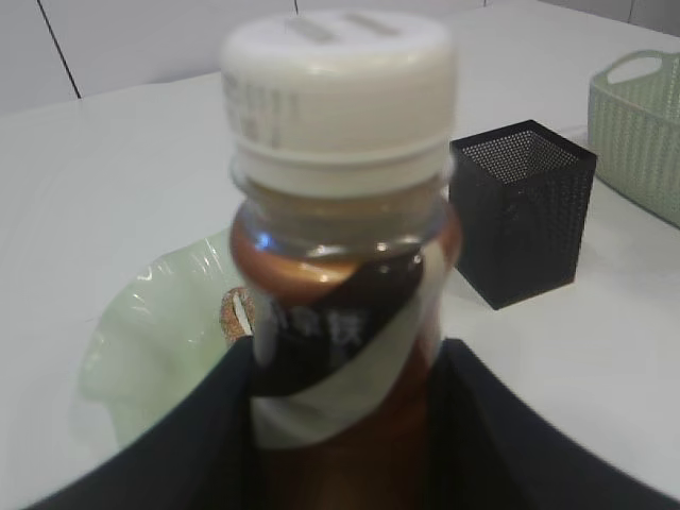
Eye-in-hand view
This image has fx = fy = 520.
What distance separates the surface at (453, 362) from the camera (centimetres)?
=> 10.3 cm
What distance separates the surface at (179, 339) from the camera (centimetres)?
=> 38.1 cm
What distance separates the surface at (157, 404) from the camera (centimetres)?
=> 32.6 cm
